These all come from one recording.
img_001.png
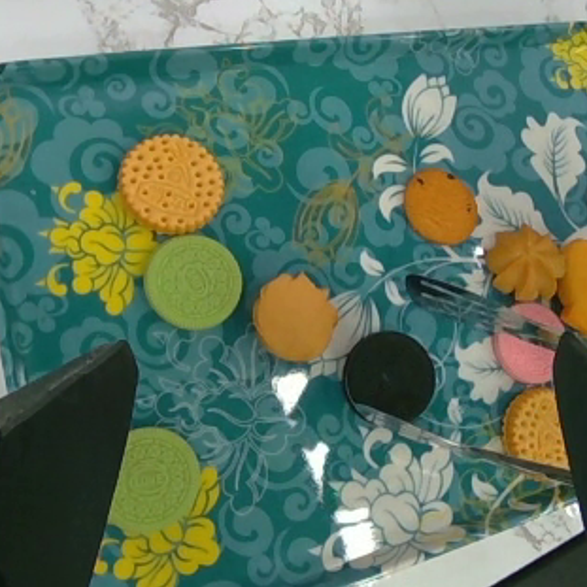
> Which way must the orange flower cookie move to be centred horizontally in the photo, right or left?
left
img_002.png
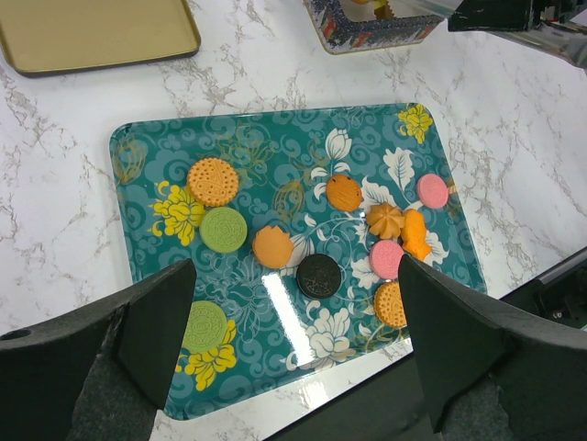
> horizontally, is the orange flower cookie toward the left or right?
right
